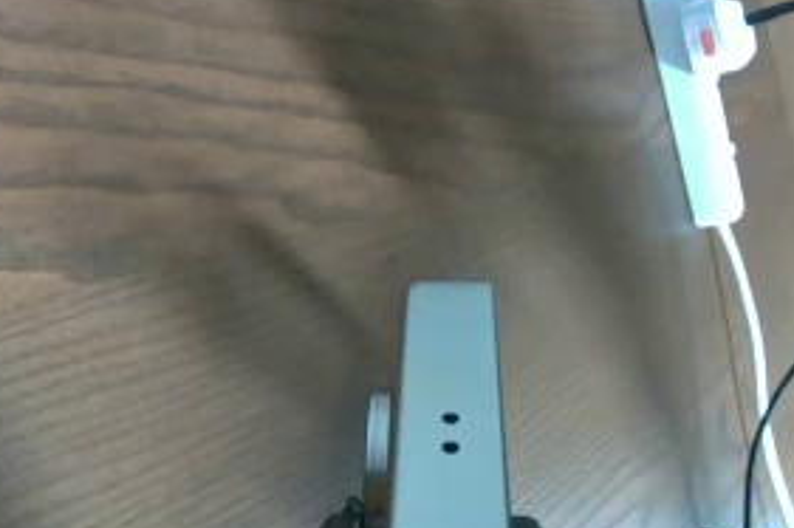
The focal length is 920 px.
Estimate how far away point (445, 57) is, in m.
0.38
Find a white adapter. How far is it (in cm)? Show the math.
Position in the image: (702, 40)
Edge pixels: (663, 83), (751, 61)
Span in pixels = √((751 - 663)² + (83 - 61)²) = 91 px
Actual span ≈ 6.1 cm
Distance = focal length × actual span / span in pixels = 920 × 6.1 / 91 = 61.7 cm
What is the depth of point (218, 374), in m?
0.25
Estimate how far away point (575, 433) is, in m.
0.43
